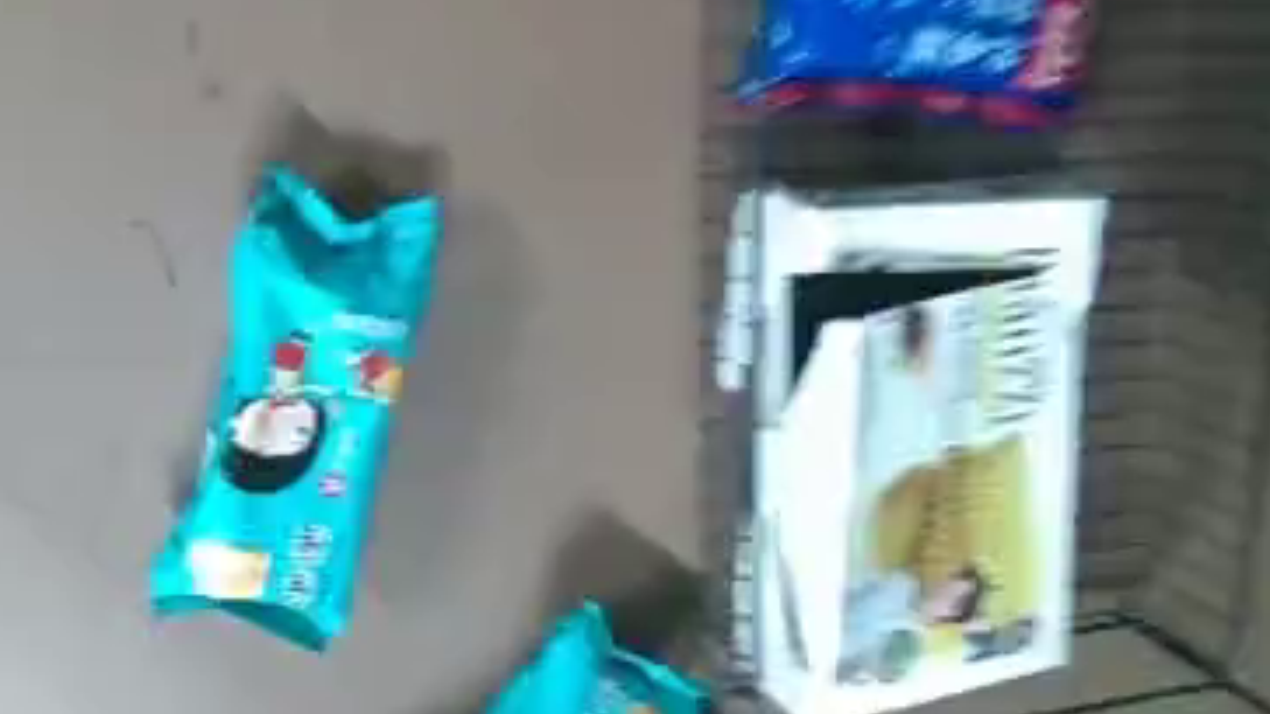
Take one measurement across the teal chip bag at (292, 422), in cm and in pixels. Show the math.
Real size ~ 11.4 cm
Endpoints: (245, 618), (343, 213)
Size in the image = sqrt((343 - 245)**2 + (618 - 213)**2) = 417 px
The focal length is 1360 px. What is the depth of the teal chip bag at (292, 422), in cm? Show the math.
Distance = focal length * real size / size in the image = 1360 * 11.4 / 417 = 37.2 cm
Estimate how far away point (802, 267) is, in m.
0.380
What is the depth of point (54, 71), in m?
0.355
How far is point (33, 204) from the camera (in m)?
0.362
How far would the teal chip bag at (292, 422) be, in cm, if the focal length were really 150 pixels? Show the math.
Distance = focal length * real size / size in the image = 150 * 11.4 / 417 = 4.1 cm
